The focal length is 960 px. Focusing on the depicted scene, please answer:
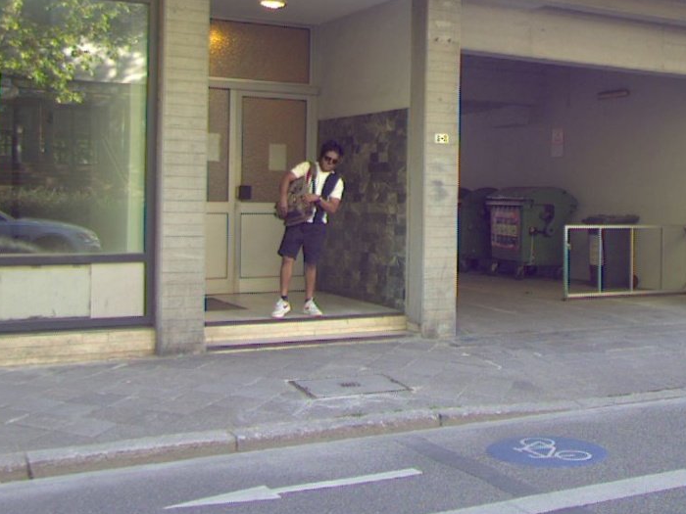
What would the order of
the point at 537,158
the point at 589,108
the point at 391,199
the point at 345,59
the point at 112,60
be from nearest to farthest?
1. the point at 112,60
2. the point at 391,199
3. the point at 345,59
4. the point at 589,108
5. the point at 537,158

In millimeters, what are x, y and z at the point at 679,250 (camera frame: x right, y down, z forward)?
(4822, -90, 13479)

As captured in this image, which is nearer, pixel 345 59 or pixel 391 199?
pixel 391 199

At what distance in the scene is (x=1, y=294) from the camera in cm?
790

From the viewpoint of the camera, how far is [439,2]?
936cm

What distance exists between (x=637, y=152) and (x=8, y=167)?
418 inches

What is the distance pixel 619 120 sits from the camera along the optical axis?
14.5 metres

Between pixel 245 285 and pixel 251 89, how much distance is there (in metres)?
2.18

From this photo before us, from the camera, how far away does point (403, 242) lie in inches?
379

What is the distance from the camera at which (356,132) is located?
34.3ft

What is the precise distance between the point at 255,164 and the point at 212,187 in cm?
63

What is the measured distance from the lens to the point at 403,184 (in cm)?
957

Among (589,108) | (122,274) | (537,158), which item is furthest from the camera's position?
(537,158)

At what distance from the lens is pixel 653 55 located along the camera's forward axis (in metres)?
11.3

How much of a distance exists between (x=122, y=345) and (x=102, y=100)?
253cm

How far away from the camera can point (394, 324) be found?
961cm

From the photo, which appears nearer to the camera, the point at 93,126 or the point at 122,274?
the point at 122,274

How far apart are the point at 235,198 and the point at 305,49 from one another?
190 centimetres

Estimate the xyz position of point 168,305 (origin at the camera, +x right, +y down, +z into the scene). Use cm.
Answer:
(-147, 39, 841)

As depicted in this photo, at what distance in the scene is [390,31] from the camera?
972 cm

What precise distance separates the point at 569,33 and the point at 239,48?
12.4 ft

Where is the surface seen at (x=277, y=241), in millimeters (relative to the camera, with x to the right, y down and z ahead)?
(-605, -154, 9234)

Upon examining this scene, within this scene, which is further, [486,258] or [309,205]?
[486,258]
